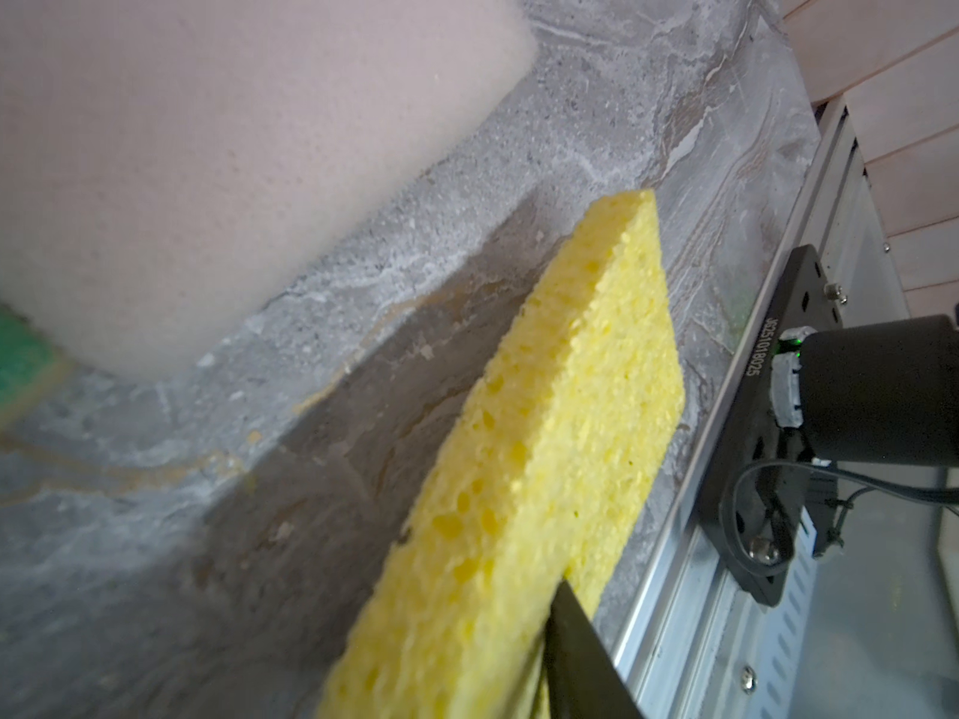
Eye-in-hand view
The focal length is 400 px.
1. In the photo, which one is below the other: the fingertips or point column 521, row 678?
point column 521, row 678
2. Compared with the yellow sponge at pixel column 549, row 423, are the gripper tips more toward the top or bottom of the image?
bottom
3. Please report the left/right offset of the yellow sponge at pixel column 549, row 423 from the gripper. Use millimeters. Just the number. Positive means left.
-10
